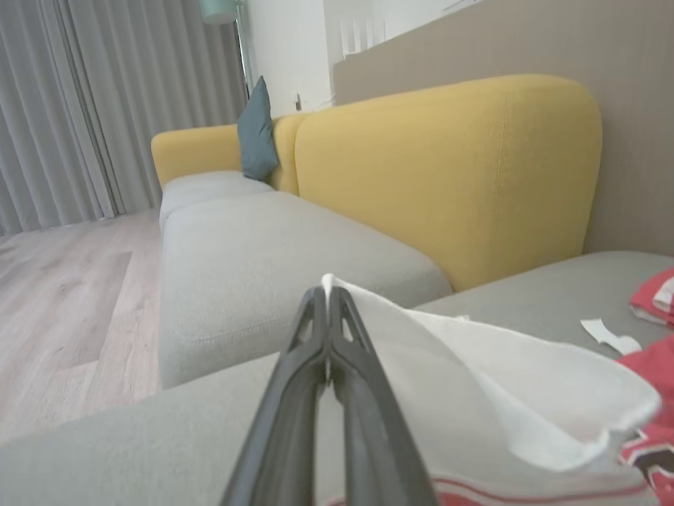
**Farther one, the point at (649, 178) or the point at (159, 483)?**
the point at (649, 178)

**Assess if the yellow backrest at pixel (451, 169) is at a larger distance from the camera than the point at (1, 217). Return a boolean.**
false

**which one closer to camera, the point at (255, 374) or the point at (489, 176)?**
the point at (255, 374)

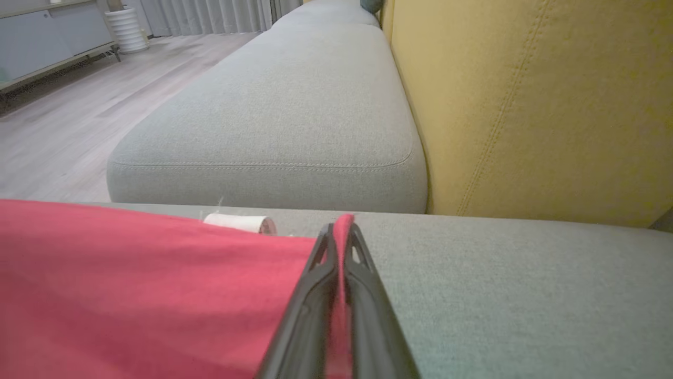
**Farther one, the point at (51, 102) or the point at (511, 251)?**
the point at (51, 102)

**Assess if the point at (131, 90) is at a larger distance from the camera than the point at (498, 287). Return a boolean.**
true

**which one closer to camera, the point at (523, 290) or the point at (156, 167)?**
the point at (523, 290)

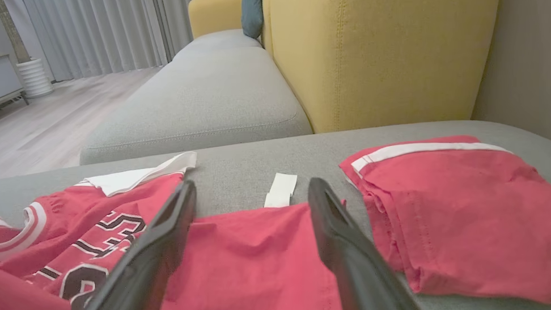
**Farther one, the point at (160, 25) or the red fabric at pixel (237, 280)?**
the point at (160, 25)

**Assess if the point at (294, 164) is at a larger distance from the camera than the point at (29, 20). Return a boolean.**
false

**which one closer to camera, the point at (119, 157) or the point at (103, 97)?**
the point at (119, 157)

